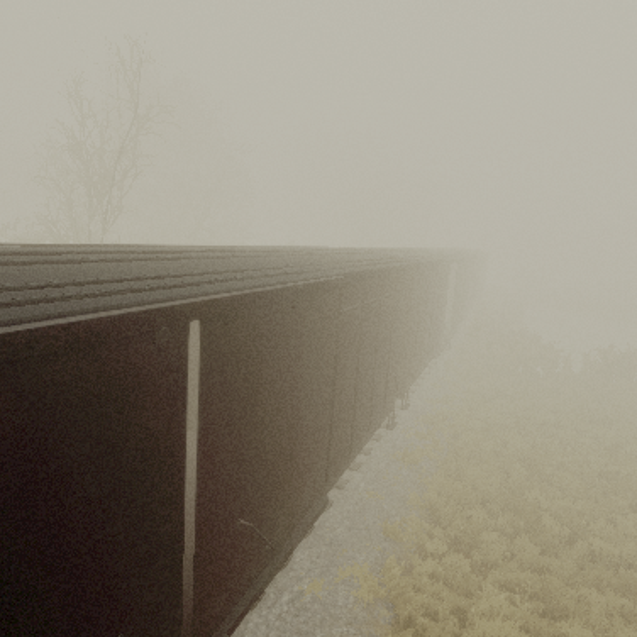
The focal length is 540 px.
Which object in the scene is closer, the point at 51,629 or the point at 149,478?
the point at 51,629

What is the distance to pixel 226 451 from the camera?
17.6ft

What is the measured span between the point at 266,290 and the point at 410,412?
12.6 meters

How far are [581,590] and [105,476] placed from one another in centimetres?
833

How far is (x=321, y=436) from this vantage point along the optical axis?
27.1 ft

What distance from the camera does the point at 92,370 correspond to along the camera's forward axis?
3.54 meters

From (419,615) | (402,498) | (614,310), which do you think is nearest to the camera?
(419,615)

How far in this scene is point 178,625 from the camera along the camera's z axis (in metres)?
4.88

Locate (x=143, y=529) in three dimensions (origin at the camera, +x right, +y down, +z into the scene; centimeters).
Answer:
(-135, 164, 423)

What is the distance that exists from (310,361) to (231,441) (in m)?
2.24

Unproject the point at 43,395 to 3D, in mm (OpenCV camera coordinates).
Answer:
(-1570, 450, 3195)

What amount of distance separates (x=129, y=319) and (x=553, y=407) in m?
19.2

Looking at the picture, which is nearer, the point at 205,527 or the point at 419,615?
the point at 205,527

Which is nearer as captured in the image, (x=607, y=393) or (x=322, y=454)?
(x=322, y=454)

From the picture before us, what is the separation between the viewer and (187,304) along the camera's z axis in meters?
4.20

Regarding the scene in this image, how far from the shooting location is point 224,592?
5.67 m

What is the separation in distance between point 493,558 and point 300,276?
6.86 m

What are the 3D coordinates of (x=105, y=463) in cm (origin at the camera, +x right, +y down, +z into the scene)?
(-144, 99, 375)

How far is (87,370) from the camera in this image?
3.50 metres

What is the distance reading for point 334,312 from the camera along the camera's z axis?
817cm

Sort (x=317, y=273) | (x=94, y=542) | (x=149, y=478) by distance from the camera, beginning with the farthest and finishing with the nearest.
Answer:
(x=317, y=273)
(x=149, y=478)
(x=94, y=542)
